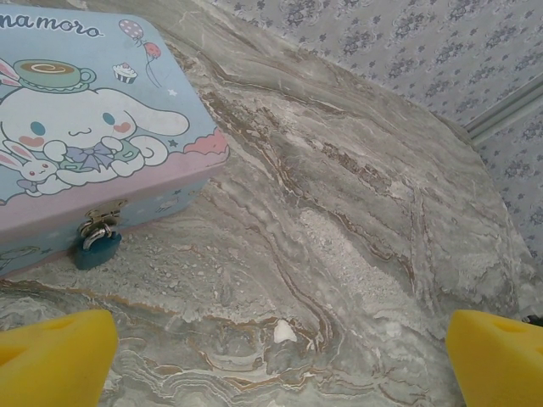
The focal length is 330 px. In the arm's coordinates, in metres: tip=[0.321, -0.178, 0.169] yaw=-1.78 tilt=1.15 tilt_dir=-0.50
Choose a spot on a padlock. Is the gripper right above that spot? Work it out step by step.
Padlock: at (97, 248)
Spot straight below the gripper: (142, 386)
Gap right in the image ≈ -0.049 m
Gap up in the image ≈ 0.066 m
Image right, in the arm's axes = (cos(yaw), sin(yaw)) = (cos(-1.78), sin(-1.78)) = (-0.208, -0.978)
Image up, in the arm's axes = (-sin(yaw), cos(yaw)) = (0.978, -0.208)
Move = gap right × image right + gap up × image up = -0.049 × (-0.208, -0.978) + 0.066 × (0.978, -0.208) = (0.075, 0.034) m
New position = tip + move = (0.321, -0.178) + (0.075, 0.034) = (0.396, -0.144) m
Distance to move = √(0.075² + 0.034²) = 0.082 m
Lined up (within 0.02 m)? 0.082 ≥ 0.02, so no
